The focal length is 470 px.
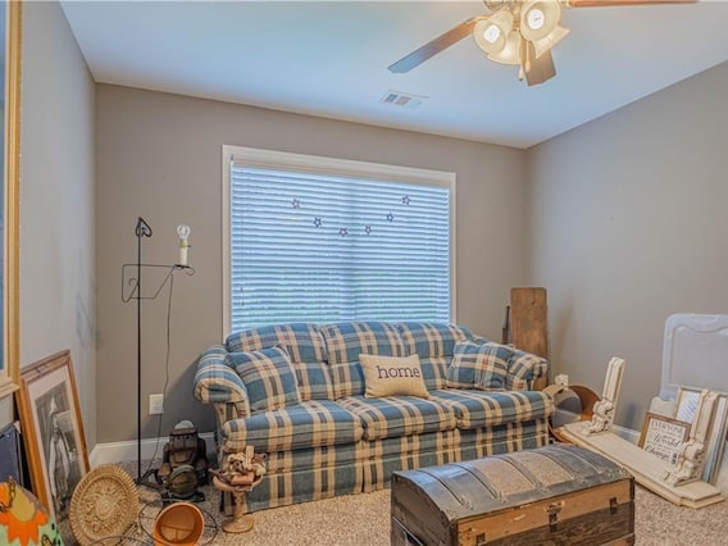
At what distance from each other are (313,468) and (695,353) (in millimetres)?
2469

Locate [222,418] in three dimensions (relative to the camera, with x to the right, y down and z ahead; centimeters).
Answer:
(-76, 78, 251)

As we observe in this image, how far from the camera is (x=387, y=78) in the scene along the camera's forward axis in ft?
10.1

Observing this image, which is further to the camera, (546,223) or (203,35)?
(546,223)

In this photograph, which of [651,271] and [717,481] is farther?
[651,271]

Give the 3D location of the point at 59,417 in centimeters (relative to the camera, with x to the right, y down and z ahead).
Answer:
(-136, 65, 210)

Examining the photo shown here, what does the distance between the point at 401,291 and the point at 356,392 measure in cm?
114

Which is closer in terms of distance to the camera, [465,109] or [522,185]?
[465,109]

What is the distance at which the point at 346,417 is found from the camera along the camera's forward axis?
2651 millimetres

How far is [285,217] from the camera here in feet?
12.1

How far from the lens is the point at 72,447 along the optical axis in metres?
2.21

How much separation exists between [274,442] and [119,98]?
8.26 ft

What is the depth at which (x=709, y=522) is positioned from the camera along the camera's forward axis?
2.28 meters

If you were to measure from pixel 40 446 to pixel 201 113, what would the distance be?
8.01 ft

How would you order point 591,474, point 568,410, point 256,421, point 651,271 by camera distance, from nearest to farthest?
point 591,474 < point 256,421 < point 651,271 < point 568,410

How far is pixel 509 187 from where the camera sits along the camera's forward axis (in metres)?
4.50

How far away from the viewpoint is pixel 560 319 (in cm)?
410

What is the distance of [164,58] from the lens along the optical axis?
2825 mm

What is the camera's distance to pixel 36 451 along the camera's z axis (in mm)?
1746

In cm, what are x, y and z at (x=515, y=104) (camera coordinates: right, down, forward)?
(113, -126, 348)

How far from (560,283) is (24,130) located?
12.7 feet

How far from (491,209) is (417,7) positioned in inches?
96.0

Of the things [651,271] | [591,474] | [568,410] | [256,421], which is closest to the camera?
[591,474]
